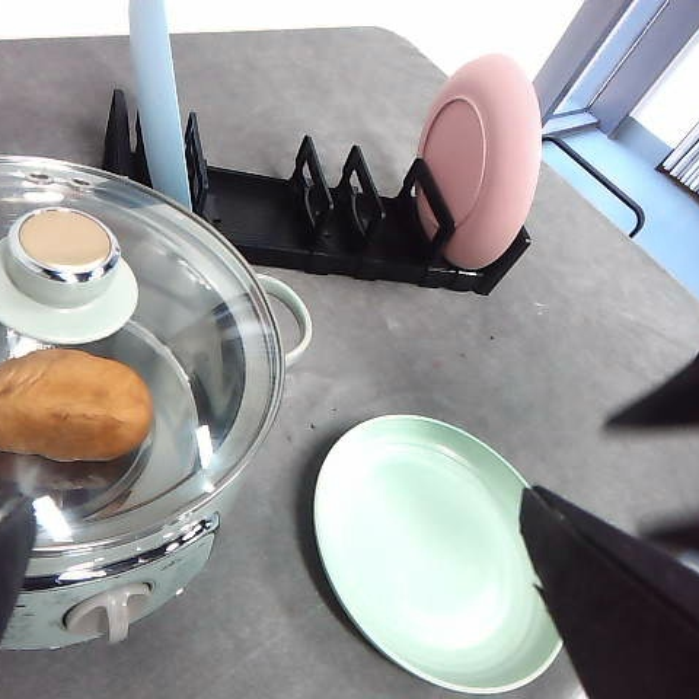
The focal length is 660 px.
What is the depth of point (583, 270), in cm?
82.3
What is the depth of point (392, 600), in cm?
45.2
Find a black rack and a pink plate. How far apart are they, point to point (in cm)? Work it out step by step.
Black rack: at (313, 219), depth ≈ 64.6 cm
Pink plate: at (481, 160), depth ≈ 58.9 cm
Offset across the image ≈ 15.2 cm
Depth offset = 64.6 − 58.9 = 5.7 cm
Distance = √(offset across the image² + depth offset²) = √(15.2² + 5.7²) = 16.2 cm
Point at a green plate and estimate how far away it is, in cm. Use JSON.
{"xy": [430, 546], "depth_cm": 48.9}
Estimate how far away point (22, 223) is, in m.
0.291
